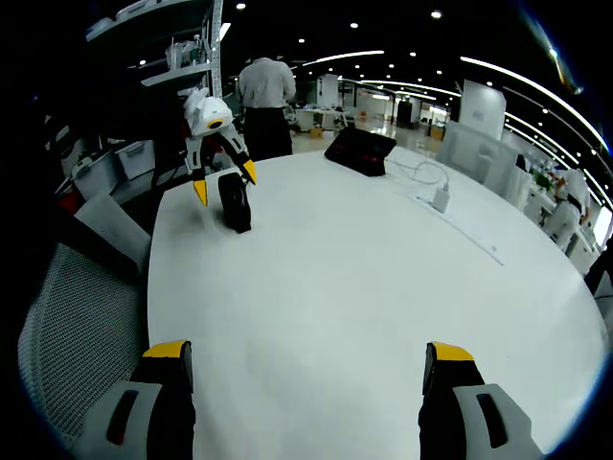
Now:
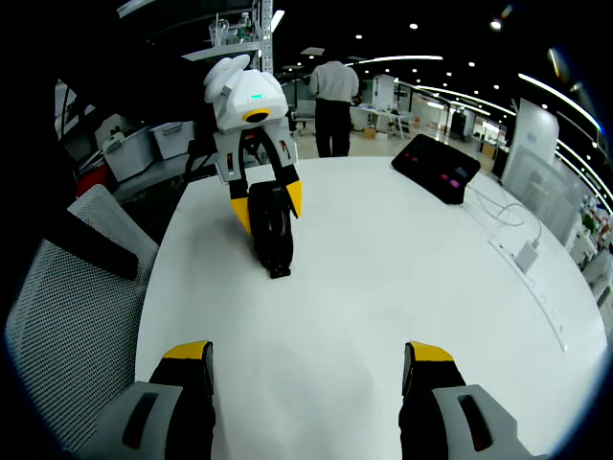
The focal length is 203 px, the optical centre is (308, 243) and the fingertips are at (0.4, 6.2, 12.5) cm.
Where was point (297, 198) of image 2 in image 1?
[251, 171]
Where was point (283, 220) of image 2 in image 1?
[242, 194]
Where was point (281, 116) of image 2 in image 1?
[229, 123]
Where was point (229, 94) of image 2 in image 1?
[199, 112]
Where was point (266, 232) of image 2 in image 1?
[231, 202]
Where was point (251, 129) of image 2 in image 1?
[210, 135]
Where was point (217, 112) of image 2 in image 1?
[191, 124]
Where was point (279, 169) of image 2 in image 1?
[235, 155]
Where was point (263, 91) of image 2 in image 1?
[218, 108]
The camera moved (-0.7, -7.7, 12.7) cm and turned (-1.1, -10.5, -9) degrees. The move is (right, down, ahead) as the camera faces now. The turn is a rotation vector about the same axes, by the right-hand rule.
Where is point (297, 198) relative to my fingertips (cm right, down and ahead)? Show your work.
Match in image 1: (251, 171)
Lens distortion: too large to triangulate
Depth by eye ≈ 24.2 cm
Right of the camera = (x - centre x) * depth / focal length = (297 - 308) * 24.2 / 203 = -1.3 cm
Down from the camera = (y - centre y) * depth / focal length = (198 - 243) * 24.2 / 203 = -5.4 cm
Offset = (right, down, depth) - fingertips = (-1.3, -5.4, 24.2) - (0.4, 6.2, 12.5) = (-1.7, -11.6, 11.7) cm
Between the fingers? no
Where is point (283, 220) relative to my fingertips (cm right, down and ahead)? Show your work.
Match in image 1: (242, 194)
Lens distortion: too large to triangulate
Depth by eye ≈ 21.1 cm
Right of the camera = (x - centre x) * depth / focal length = (283 - 308) * 21.1 / 203 = -2.6 cm
Down from the camera = (y - centre y) * depth / focal length = (220 - 243) * 21.1 / 203 = -2.4 cm
Offset = (right, down, depth) - fingertips = (-2.6, -2.4, 21.1) - (0.4, 6.2, 12.5) = (-3.0, -8.6, 8.6) cm
Between the fingers? no
